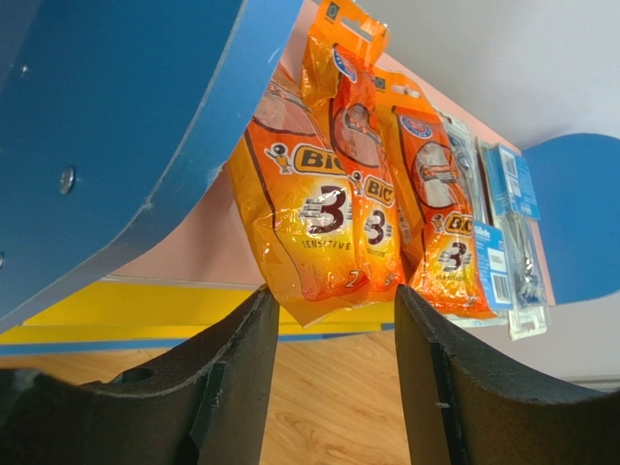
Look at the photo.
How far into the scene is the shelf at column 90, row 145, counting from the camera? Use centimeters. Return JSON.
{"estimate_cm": 14.9}
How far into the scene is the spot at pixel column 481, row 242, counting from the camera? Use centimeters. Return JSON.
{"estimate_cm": 33.3}
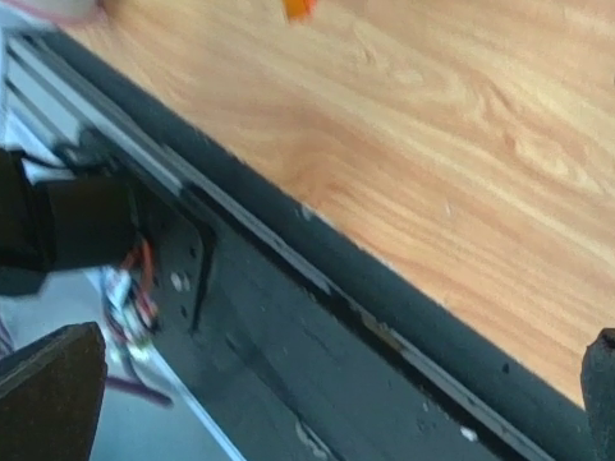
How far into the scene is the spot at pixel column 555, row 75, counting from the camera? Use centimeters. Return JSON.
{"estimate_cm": 27.8}
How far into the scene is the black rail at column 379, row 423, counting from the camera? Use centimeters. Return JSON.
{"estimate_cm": 37.0}
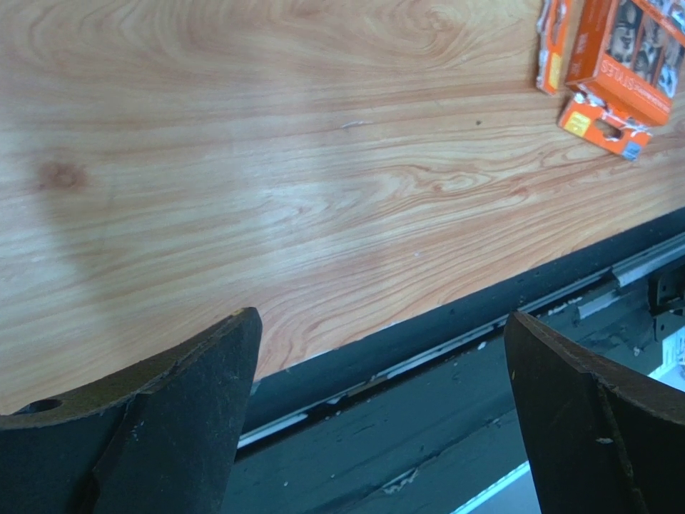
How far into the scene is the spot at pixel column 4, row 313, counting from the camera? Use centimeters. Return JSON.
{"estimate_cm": 19.1}
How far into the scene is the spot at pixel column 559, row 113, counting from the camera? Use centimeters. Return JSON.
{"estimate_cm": 31.0}
